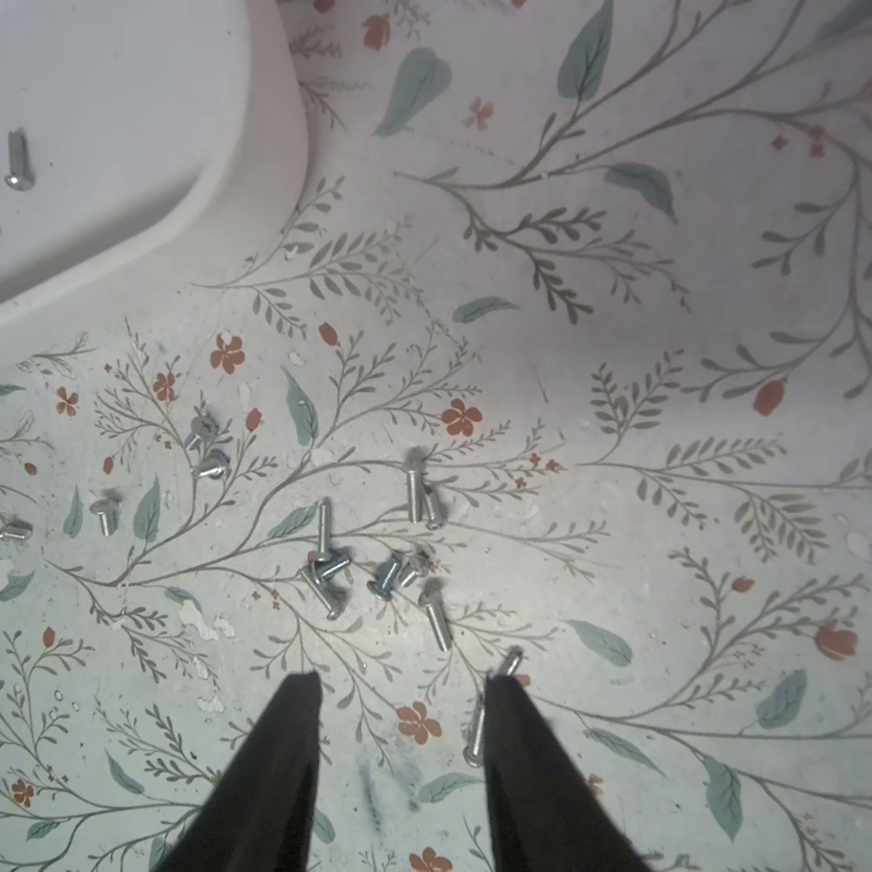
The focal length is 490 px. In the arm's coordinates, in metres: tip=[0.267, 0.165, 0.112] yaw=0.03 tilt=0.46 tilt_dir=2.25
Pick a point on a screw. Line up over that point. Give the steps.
Screw: pixel (431, 601)
Going straight down, the gripper lands at: (476, 538)
Gap right in the picture ≈ -0.017 m
Gap up in the picture ≈ -0.024 m
Picture right, in the arm's axes = (cos(yaw), sin(yaw)) = (cos(0.03), sin(0.03)) = (1.000, 0.030)
Picture up, in the arm's axes = (-sin(yaw), cos(yaw)) = (-0.030, 1.000)
Move = gap right × picture right + gap up × picture up = -0.017 × (1.000, 0.030) + (-0.024) × (-0.030, 1.000) = (-0.016, -0.025) m
Goal = tip + move = (0.267, 0.165) + (-0.016, -0.025) = (0.251, 0.140) m
Length of the move = √((-0.016)² + (-0.025)²) = 0.030 m
Lined up to begin with (within 0.02 m)? 0.030 ≥ 0.02, so no
